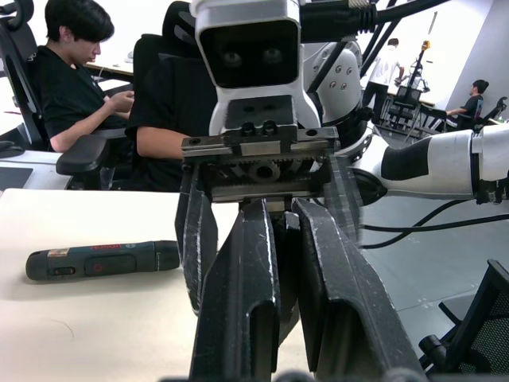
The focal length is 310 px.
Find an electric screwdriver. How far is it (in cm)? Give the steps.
Location: (151, 256)
Edge pixels: (100, 245), (103, 276)
Size in pixels = √((103 − 100)² + (276 − 245)²) = 31 px
Actual size ≈ 3.6 cm
Depth = focal length × actual size / size in pixels = 310 × 3.6 / 31 = 36.0 cm
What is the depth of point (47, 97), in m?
1.087
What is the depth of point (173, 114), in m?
0.959
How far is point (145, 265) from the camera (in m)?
0.378
